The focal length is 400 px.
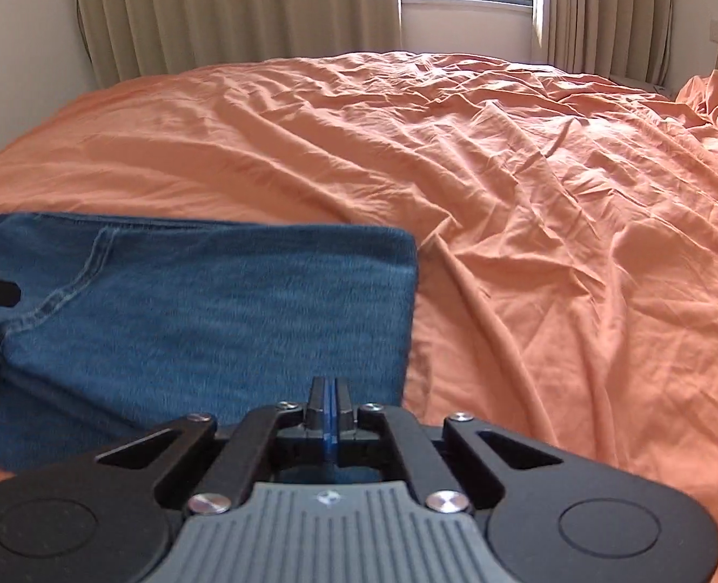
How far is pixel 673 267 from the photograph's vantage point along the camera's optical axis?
0.27 meters

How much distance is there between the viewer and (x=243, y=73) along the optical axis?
78.0 cm

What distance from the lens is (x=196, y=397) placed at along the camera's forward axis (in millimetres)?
204

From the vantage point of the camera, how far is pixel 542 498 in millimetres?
55

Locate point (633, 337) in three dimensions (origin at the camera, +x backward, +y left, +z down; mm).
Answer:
(-223, -185, 31)

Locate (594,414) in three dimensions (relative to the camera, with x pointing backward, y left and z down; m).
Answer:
(-0.186, -0.129, 0.067)

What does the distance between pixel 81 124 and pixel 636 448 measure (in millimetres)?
981

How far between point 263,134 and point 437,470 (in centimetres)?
48.8

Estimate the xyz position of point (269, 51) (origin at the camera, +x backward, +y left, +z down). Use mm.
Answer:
(-1319, 330, -922)

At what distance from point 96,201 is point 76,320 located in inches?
7.77

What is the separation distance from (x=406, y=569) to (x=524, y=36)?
1.76m

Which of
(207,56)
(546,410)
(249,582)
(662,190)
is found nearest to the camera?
(249,582)

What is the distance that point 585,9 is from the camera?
41.46 inches

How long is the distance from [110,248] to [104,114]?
23.66 inches

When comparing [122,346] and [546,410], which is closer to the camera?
[546,410]

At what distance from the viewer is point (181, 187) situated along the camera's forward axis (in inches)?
15.31

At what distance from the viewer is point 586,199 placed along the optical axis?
1.145 feet

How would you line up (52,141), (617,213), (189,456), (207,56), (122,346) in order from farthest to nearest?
(207,56) → (52,141) → (617,213) → (122,346) → (189,456)

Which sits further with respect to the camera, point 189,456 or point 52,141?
point 52,141

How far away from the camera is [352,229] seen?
0.984 ft

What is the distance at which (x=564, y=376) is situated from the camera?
208 mm

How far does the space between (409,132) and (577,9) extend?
1.28m

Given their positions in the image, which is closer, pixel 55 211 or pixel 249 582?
pixel 249 582
